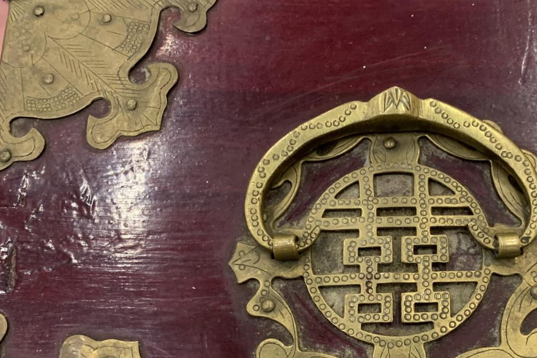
> How broad is the brass ring handle? Answer in inches.
3.0 inches.
> Work out how far the brass ring handle is from the camera's viewpoint. Answer in inches.
9.6 inches.
> Between the brass ring handle located at (381, 122) and the brass medallion plate located at (402, 255), how far is it? Answer in inches.
1.5 inches.
